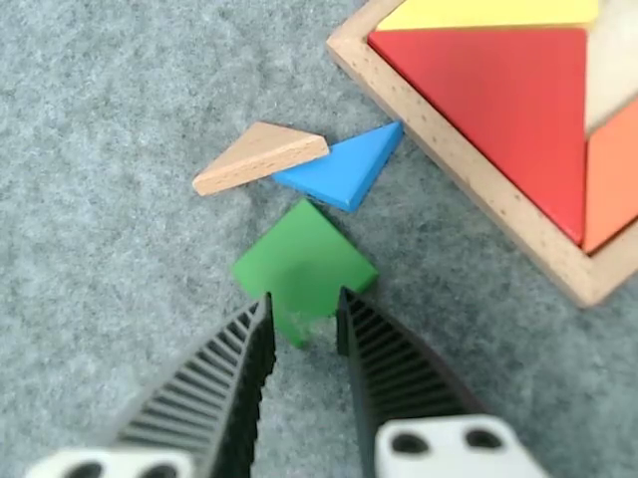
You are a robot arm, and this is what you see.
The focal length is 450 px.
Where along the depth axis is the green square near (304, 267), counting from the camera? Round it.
13 cm
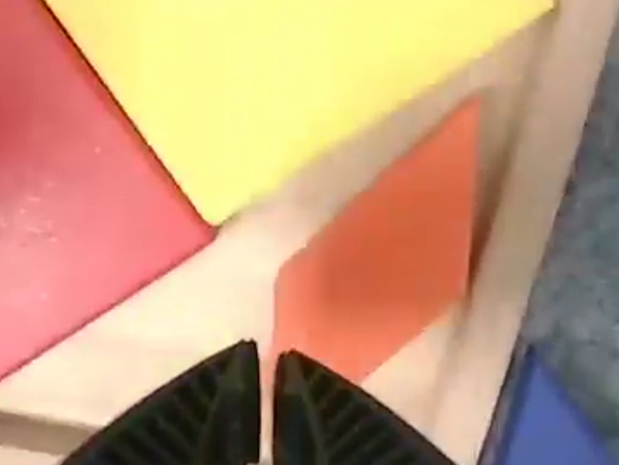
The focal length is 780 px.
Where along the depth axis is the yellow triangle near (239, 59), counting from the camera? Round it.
13 cm
